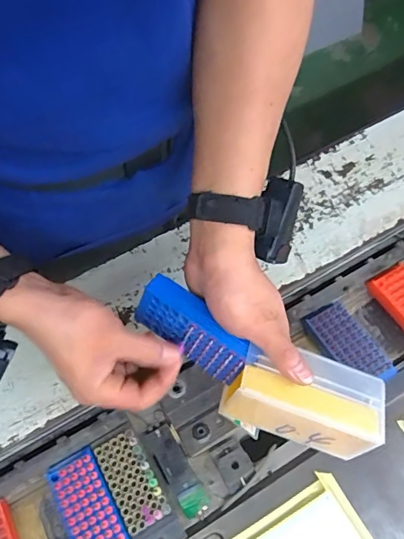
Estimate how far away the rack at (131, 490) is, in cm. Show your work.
Edges: (110, 437), (150, 526)
True span ≈ 11.1 cm
Span in the image = √((150 - 110)² + (526 - 437)²) = 98 px
Focal length ≈ 440 px
Distance = focal length · true span / span in the image = 440 · 11.1 / 98 = 49.8 cm
